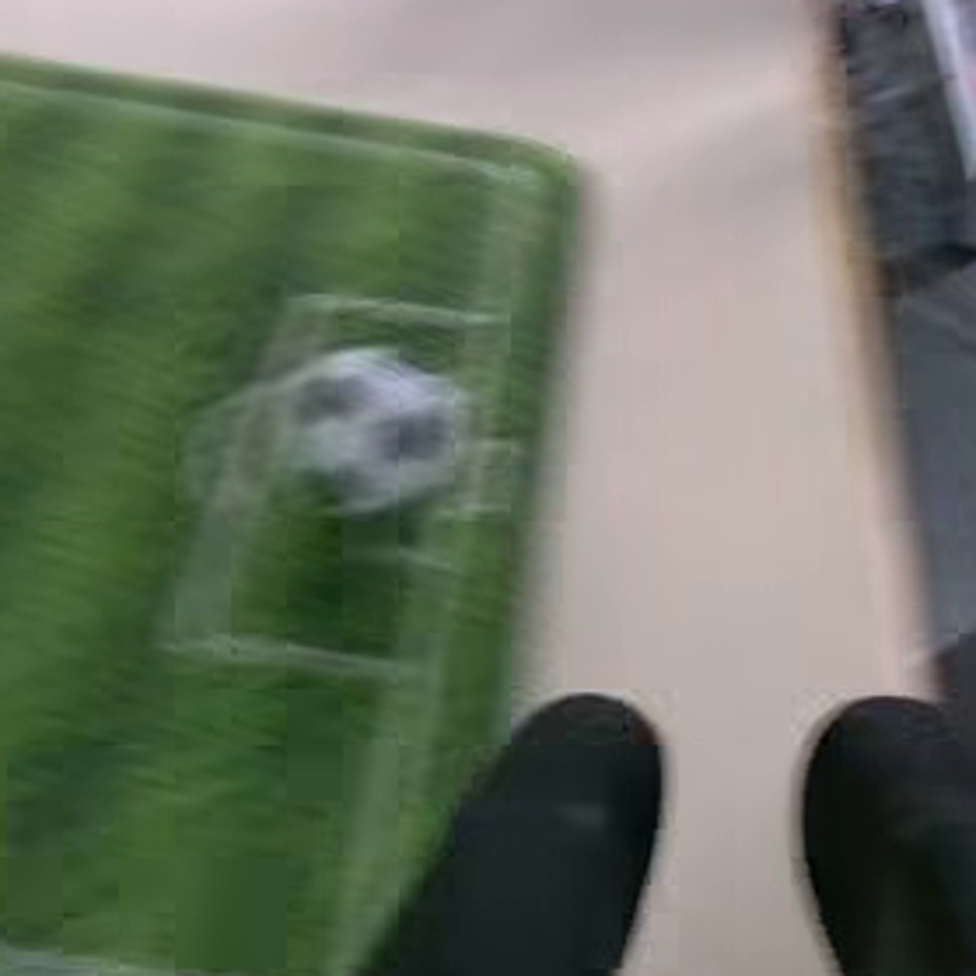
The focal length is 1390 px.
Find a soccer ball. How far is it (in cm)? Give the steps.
Location: (379, 425)
Opposite edges: (288, 432), (467, 432)
Size in pixels = 467 - 288 = 179 px
Real size ≈ 2.6 cm
Depth = focal length × real size / size in pixels = 1390 × 2.6 / 179 = 20.2 cm
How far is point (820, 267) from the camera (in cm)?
25.0
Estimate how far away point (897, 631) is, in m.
0.20
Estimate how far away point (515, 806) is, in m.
0.08
